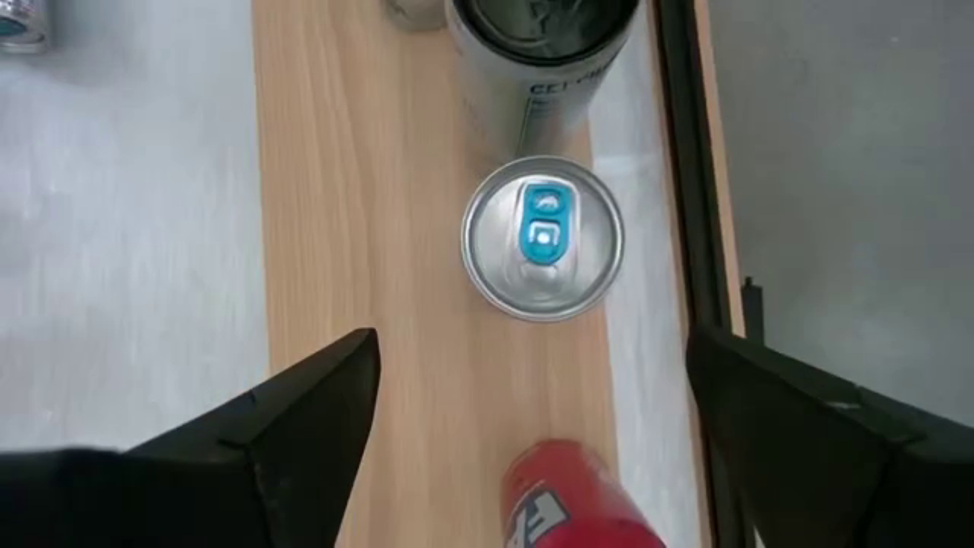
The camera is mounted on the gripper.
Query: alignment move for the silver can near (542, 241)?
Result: right 0.7 centimeters; up 1.1 centimeters
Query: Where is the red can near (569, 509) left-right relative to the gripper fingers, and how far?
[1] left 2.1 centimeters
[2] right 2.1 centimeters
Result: 2
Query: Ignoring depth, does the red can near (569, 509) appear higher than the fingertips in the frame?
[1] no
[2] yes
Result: 1
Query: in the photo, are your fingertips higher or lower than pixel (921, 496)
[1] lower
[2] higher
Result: 2
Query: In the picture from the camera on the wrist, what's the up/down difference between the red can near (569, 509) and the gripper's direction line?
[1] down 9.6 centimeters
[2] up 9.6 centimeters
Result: 1
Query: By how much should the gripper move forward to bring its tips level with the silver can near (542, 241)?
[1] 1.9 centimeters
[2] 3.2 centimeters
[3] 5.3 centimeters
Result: 3
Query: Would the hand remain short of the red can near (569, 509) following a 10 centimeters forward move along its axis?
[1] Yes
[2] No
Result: 2
